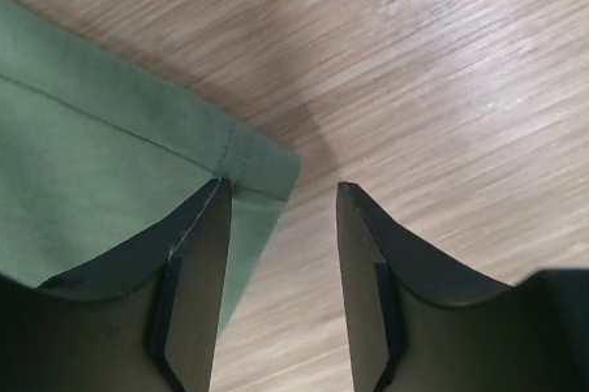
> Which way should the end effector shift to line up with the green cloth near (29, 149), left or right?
Left.
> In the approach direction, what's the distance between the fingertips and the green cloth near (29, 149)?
Close to 0.4 in.
